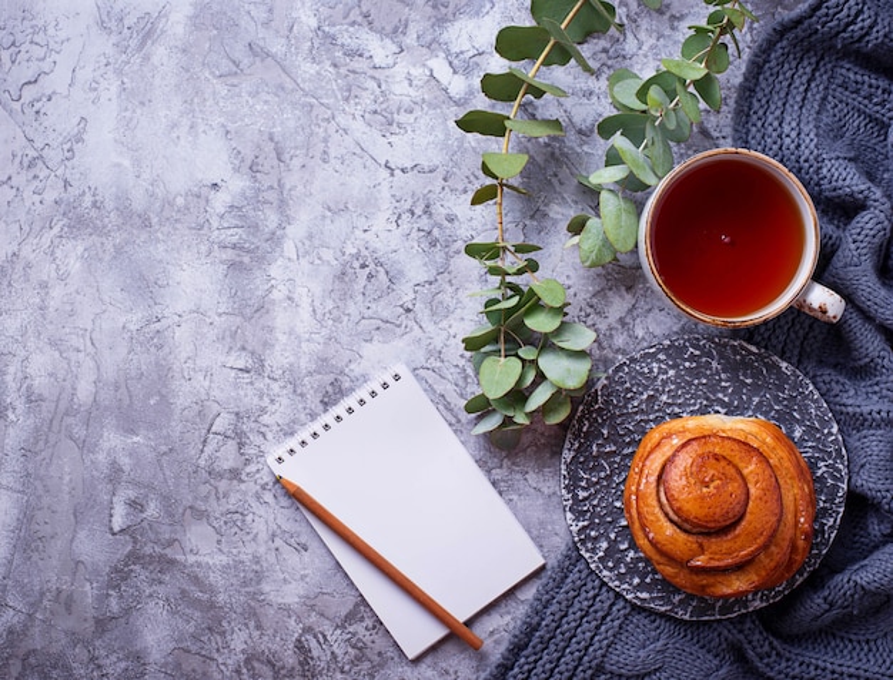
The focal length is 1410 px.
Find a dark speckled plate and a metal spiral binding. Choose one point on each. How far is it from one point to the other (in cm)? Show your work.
Dark speckled plate: pixel (682, 397), depth ≈ 87.2 cm
Metal spiral binding: pixel (341, 412), depth ≈ 88.6 cm
Offset in the image plane ≈ 21.2 cm
Depth offset = 88.6 - 87.2 = 1.4 cm
Straight-line distance = sqrt(offset in the image plane^2 + depth offset^2) = sqrt(21.2^2 + 1.4^2) = 21.2 cm
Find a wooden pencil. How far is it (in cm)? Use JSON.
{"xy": [381, 563], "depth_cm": 87.6}
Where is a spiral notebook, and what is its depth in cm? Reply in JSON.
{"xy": [408, 505], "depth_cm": 88.4}
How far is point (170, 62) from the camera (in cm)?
90.1
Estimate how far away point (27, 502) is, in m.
0.906
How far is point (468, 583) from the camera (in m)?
0.881
